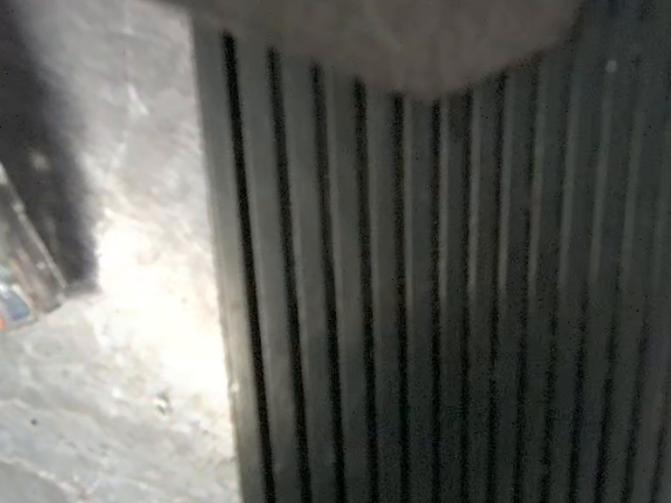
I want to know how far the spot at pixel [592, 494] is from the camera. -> Around 6.1 centimeters.
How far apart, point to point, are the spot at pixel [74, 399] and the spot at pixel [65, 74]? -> Around 5.0 centimeters.
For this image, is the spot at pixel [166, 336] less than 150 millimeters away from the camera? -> Yes.
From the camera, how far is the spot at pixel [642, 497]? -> Around 6.0 centimeters.
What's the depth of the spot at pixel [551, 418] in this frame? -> Around 6.1 centimeters.
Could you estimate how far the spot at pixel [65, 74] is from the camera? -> Around 8.9 centimeters.
